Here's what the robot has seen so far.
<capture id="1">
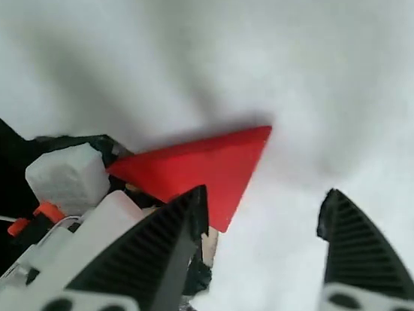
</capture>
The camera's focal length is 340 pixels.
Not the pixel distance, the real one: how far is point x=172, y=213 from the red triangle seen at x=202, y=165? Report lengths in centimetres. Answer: Estimated: 5.0 cm.
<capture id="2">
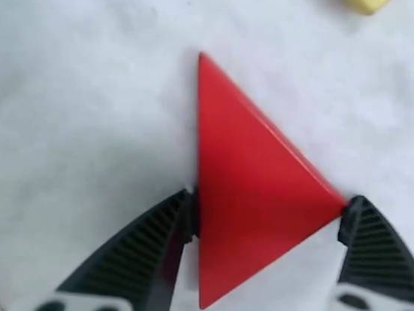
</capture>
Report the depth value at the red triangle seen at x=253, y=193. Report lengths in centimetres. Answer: Close to 11.0 cm.
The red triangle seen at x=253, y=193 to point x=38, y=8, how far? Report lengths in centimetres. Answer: Looks like 8.2 cm.
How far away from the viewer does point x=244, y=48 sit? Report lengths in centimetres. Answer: 9.3 cm.
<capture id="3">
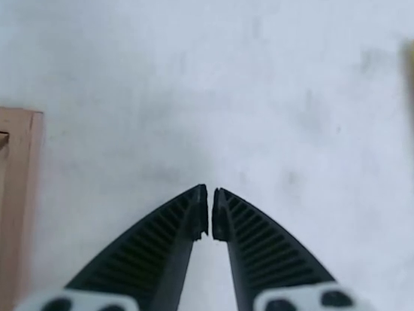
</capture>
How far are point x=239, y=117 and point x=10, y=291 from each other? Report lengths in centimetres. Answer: I get 12.6 cm.
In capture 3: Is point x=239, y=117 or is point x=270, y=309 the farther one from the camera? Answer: The more distant is point x=239, y=117.
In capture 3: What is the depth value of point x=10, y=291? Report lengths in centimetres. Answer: Close to 15.3 cm.
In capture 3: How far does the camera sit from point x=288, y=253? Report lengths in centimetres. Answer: Approximately 9.5 cm.
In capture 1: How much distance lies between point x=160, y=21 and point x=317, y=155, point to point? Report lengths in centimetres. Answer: It comes to 8.0 cm.
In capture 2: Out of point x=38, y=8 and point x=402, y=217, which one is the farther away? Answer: Point x=402, y=217 is the more distant one.
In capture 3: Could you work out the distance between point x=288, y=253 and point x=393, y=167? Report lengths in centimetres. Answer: About 7.6 cm, straight-line.
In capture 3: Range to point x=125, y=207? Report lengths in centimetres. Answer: It's about 15.3 cm away.
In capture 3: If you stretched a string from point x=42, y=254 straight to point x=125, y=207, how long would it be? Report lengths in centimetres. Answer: Close to 4.2 cm.
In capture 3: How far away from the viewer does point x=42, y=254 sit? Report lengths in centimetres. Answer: The camera is 15.5 cm from point x=42, y=254.
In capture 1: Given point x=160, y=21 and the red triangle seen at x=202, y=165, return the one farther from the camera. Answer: The red triangle seen at x=202, y=165 sits farther back.
